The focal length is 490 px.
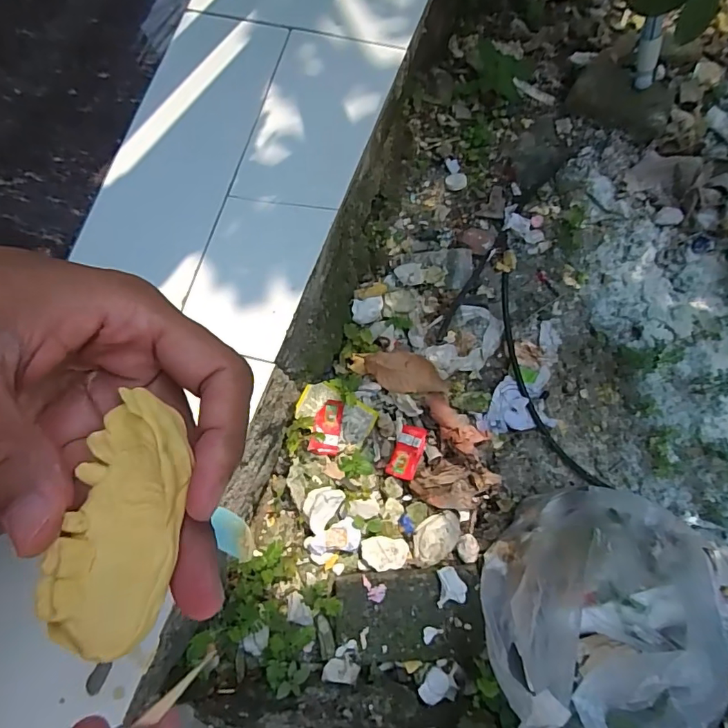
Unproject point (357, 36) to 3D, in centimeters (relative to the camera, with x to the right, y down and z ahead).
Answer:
(-0.8, -39.0, 58.2)

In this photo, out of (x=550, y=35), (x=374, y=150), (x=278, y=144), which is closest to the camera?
(x=278, y=144)

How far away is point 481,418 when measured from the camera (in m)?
0.612

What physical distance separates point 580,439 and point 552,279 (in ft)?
0.750

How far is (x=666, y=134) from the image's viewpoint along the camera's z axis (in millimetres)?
734

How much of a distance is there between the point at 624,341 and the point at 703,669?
1.329ft

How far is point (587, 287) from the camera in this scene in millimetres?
690

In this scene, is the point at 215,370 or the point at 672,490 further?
the point at 672,490

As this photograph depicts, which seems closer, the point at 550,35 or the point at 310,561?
the point at 310,561

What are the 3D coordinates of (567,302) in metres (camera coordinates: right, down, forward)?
(0.285, -0.086, 0.686)

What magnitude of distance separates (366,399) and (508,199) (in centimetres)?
36.4

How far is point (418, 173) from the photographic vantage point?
0.723 metres

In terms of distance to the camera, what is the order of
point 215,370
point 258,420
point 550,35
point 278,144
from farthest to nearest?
point 550,35
point 278,144
point 258,420
point 215,370

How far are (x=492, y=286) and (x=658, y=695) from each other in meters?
0.478

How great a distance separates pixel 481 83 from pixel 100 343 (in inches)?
31.04

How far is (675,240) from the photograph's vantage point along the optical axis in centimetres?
70.3

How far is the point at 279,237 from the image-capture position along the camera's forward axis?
1.657 feet

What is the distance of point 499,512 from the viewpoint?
58.3 centimetres

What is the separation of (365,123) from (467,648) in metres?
0.564

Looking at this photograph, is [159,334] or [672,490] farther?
[672,490]

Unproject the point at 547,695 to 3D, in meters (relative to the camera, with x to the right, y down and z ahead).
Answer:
(0.119, 0.216, 0.318)

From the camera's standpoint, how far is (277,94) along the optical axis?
1.811 feet

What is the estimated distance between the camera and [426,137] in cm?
74.8
